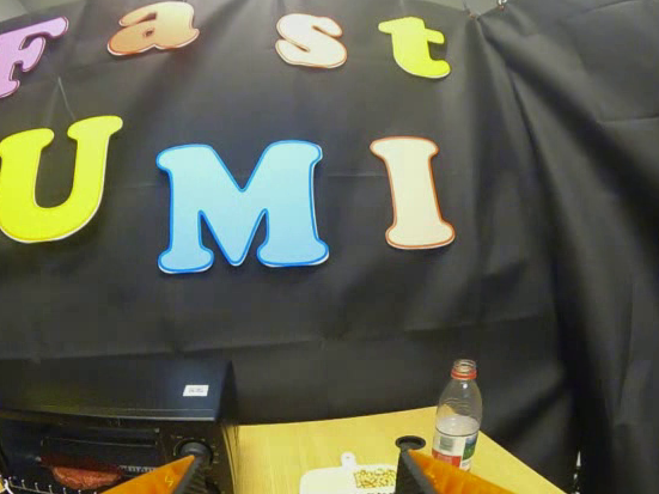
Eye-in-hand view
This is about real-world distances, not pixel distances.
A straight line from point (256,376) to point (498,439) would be 58.2 cm long.
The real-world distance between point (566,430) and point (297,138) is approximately 100.4 cm.
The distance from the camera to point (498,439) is 72.7 cm.
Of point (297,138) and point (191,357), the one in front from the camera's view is point (191,357).
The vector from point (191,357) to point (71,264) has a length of 32.3 cm.
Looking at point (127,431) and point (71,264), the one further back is point (71,264).
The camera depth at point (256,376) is 68.5 cm.
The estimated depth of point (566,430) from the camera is 72.9 cm.
